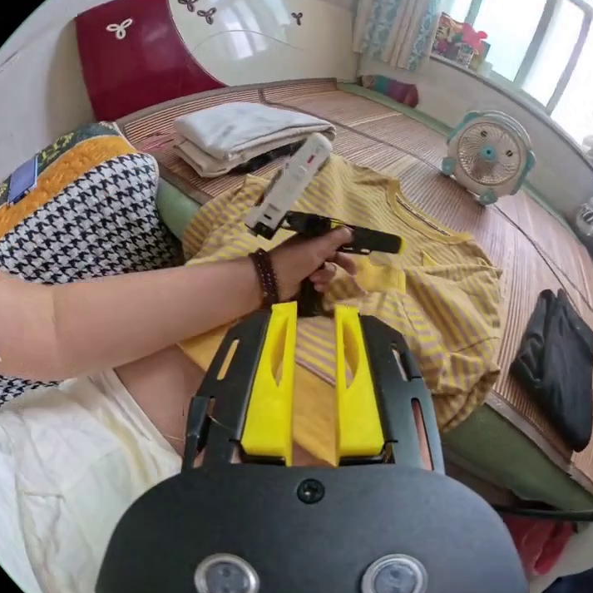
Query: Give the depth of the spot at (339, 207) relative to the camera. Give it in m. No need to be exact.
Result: 0.48 m
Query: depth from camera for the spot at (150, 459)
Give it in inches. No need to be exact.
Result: 8 in
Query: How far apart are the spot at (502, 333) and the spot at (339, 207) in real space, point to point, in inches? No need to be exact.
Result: 17 in
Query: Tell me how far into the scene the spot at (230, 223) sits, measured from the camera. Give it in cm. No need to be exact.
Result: 41 cm
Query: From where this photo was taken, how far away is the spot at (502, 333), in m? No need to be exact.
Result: 0.36 m
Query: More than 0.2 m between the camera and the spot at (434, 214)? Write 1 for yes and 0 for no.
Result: 1
